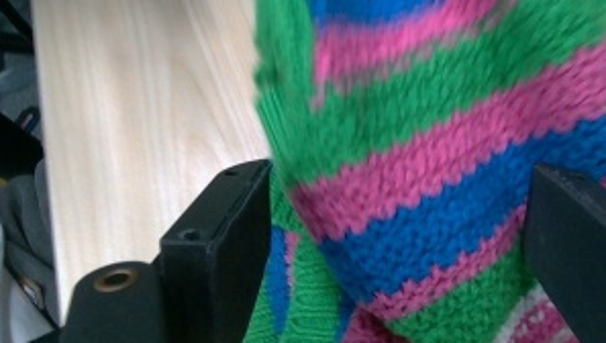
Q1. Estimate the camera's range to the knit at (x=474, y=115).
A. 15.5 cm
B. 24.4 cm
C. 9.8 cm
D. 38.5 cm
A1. C

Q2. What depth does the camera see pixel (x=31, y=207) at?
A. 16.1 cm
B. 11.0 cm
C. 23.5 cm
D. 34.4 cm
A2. D

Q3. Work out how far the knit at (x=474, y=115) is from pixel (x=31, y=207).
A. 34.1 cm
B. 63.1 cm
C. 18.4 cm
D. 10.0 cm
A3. A

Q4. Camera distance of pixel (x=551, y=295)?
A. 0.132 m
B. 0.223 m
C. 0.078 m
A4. C

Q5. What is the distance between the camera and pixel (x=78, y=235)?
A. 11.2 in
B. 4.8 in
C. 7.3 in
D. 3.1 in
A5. C

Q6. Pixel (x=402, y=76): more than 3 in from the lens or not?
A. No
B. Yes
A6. B

